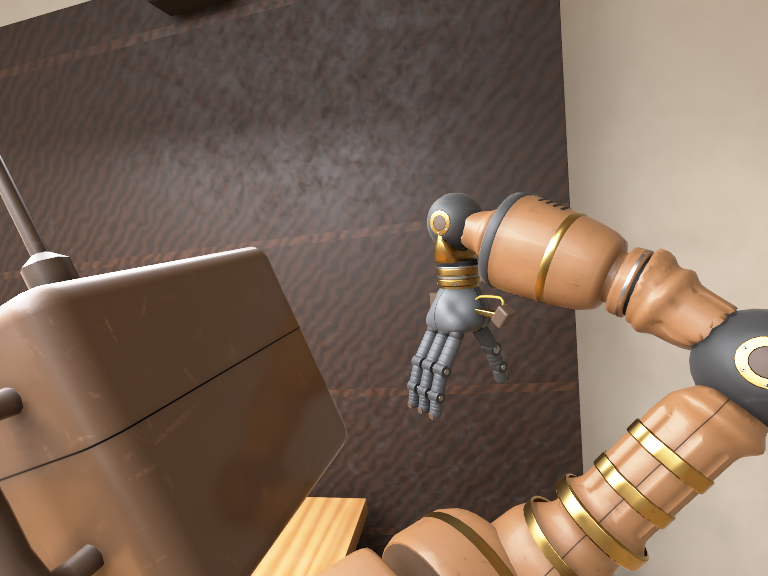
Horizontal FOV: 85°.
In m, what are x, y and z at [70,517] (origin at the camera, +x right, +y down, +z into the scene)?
(-0.124, 0.091, 0.165)

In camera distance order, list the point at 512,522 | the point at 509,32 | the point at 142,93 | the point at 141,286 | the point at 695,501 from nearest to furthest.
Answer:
the point at 141,286
the point at 512,522
the point at 509,32
the point at 142,93
the point at 695,501

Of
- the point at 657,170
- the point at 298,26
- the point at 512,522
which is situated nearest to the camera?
the point at 512,522

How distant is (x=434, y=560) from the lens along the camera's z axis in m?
0.389

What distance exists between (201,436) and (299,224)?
1114 millimetres

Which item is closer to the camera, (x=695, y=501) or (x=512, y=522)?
(x=512, y=522)

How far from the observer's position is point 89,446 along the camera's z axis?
15.5 centimetres

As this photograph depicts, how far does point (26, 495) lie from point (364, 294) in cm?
109.3

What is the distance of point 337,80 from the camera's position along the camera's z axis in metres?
1.155

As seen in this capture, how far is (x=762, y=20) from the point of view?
1272 mm

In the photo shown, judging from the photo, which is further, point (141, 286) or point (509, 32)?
point (509, 32)

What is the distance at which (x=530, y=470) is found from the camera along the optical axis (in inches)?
49.63

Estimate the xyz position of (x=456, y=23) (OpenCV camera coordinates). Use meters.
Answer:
(0.185, -0.676, 1.068)

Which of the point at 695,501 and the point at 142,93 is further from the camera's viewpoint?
the point at 695,501

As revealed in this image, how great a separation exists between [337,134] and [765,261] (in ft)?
4.798

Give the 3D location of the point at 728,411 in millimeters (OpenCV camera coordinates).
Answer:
(277, 99, 336)

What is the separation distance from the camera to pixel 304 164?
1.219 metres

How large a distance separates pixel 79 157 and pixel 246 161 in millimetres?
597

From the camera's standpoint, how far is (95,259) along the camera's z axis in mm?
1433

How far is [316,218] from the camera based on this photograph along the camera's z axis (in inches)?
48.97

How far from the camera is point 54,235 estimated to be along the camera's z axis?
57.00 inches

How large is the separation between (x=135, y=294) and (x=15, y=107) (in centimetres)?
173.7

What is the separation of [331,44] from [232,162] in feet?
1.452
